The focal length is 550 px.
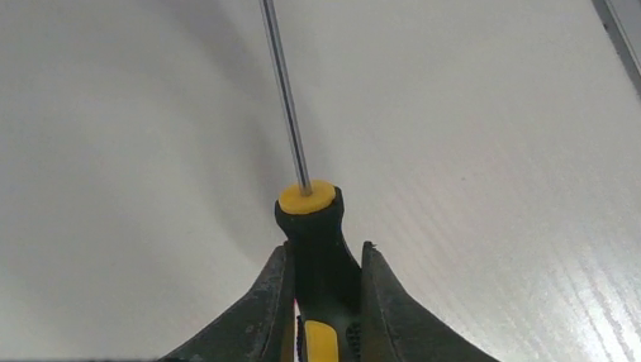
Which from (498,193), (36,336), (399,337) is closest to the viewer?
(399,337)

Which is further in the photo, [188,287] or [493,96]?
[188,287]

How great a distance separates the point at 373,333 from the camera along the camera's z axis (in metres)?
0.095

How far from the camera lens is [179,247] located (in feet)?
0.655

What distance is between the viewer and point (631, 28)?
0.610ft

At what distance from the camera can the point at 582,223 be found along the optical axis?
19.4cm

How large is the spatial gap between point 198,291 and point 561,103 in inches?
5.73

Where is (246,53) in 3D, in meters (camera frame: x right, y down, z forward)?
(-0.023, -0.040, 0.174)

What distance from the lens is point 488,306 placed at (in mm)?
208

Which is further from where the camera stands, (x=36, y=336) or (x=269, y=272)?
(x=36, y=336)

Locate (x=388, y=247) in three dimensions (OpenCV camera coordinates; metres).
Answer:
(0.025, 0.024, 0.198)

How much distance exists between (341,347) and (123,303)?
0.104 meters

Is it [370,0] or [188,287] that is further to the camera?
[188,287]

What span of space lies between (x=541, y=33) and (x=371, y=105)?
5.7cm

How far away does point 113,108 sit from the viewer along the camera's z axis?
181 mm

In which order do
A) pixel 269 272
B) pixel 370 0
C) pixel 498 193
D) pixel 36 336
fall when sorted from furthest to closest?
1. pixel 36 336
2. pixel 498 193
3. pixel 370 0
4. pixel 269 272

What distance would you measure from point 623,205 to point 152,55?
169 mm

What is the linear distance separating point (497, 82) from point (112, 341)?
0.571ft

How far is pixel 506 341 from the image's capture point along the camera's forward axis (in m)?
0.214

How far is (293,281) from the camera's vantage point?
0.117 m

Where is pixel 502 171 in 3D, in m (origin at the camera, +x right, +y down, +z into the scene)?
(0.063, -0.003, 0.187)

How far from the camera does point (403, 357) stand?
0.245 feet

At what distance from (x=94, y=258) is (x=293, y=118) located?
92 mm
